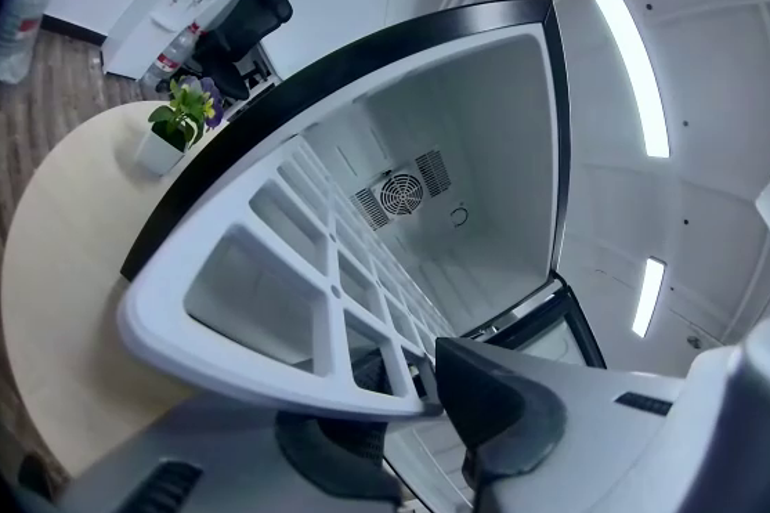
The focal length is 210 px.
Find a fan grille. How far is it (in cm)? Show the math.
Pixel: (397, 197)
Endpoints: (380, 194), (423, 194)
Apparent size = 423 - 380 = 43 px
Actual size ≈ 8.2 cm
Depth = focal length × actual size / apparent size = 210 × 8.2 / 43 = 40.0 cm
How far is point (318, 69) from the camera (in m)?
0.093
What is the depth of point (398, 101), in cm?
28.9
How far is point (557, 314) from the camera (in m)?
0.304
